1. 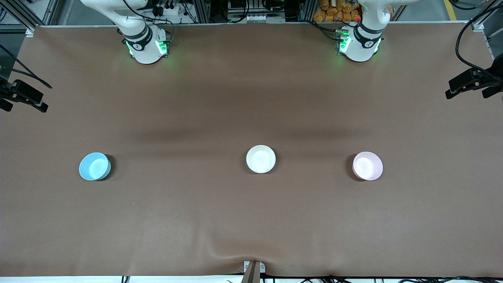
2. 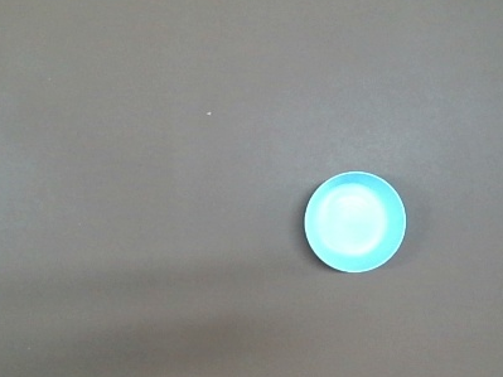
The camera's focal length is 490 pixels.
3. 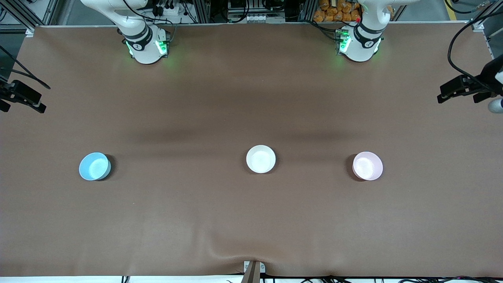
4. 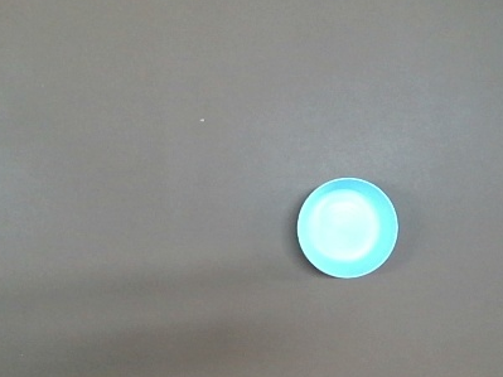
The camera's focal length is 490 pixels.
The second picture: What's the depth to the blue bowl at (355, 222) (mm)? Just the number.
612
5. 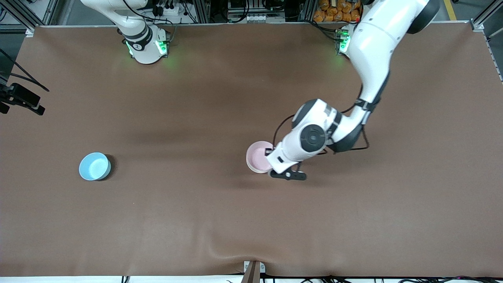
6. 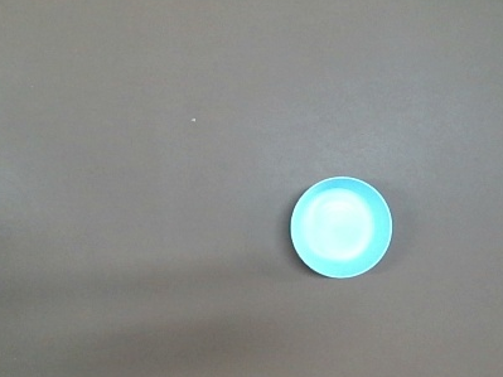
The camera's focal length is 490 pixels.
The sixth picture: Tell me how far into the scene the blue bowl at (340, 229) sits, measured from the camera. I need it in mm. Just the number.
610
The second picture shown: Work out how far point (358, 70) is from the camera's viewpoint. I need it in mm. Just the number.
620
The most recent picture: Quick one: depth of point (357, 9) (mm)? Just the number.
618
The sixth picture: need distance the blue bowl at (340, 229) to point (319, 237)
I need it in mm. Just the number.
29
